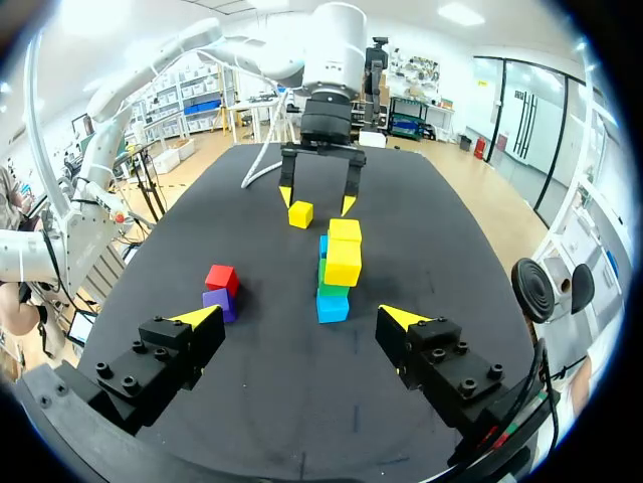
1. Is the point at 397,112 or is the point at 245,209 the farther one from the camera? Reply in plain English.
The point at 397,112, it's more distant.
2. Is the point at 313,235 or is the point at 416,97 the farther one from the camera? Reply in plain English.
The point at 416,97, it's more distant.
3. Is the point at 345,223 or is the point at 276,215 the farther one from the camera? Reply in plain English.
The point at 276,215, it's more distant.
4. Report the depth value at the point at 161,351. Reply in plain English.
The depth is 0.052 m.
